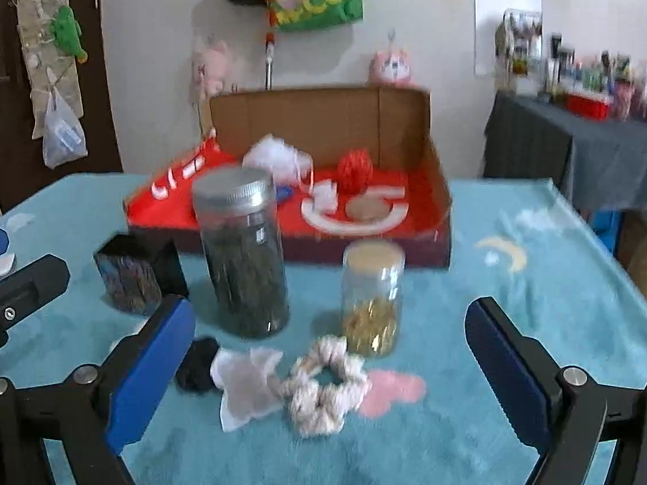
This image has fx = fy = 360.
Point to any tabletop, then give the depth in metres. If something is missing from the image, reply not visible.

column 533, row 249, 0.348 metres

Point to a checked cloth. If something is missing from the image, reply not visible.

not visible

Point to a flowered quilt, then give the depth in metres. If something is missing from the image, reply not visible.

not visible

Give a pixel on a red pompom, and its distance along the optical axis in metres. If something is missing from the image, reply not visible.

column 355, row 171, 0.477 metres

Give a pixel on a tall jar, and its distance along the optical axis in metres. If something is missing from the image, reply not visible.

column 242, row 255, 0.230 metres

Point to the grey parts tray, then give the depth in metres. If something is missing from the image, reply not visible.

not visible

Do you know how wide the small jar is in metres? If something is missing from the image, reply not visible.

0.038 metres

